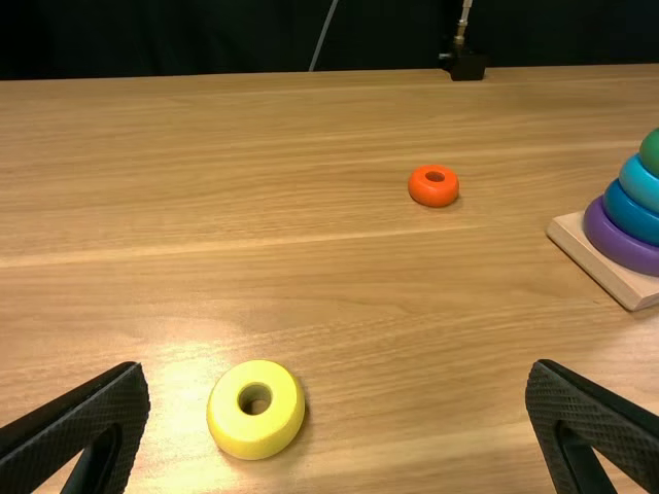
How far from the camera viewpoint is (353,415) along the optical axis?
212 mm

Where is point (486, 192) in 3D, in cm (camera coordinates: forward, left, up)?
(36.4, -13.9, 4.7)

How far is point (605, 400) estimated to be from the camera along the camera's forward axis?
66mm

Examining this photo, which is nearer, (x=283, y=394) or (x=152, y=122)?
(x=283, y=394)

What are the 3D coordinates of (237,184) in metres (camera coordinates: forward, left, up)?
(0.364, 0.086, 0.054)

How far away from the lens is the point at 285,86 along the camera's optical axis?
53.0 centimetres

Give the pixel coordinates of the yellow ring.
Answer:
[254, 436]

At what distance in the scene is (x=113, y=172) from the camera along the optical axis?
373 millimetres

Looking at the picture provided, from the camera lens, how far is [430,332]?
0.25m

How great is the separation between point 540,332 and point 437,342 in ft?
0.22

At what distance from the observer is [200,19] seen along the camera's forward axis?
0.62 m

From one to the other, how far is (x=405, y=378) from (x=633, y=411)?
17.2 cm

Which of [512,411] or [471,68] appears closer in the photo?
[512,411]

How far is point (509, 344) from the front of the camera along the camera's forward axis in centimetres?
24.6

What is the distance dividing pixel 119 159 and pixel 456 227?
1.061 feet

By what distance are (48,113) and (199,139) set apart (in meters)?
0.19

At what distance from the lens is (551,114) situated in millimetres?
489

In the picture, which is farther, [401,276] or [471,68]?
[471,68]
